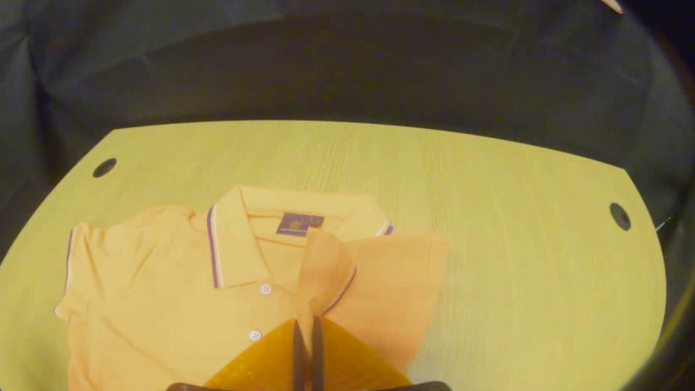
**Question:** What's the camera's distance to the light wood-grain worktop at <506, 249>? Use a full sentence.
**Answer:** The light wood-grain worktop at <506, 249> sits 23.8 centimeters from the camera.

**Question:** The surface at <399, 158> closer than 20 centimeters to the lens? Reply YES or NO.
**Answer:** NO

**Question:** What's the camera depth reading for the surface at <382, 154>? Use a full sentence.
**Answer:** The range from the camera to the surface at <382, 154> is 35.5 centimeters.

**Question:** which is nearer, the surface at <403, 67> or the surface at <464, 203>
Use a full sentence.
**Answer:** The surface at <403, 67> and the surface at <464, 203> differ in depth, and the closer of them is the surface at <464, 203>.

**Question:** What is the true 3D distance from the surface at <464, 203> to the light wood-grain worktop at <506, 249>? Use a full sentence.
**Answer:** A straight line from the surface at <464, 203> to the light wood-grain worktop at <506, 249> would be 7.7 centimeters long.

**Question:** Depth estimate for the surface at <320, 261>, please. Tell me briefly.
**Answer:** The surface at <320, 261> sits 18.8 centimeters from the camera.

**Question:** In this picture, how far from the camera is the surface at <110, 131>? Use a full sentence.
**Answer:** In this image, the depth of the surface at <110, 131> is roughly 47.9 centimeters.

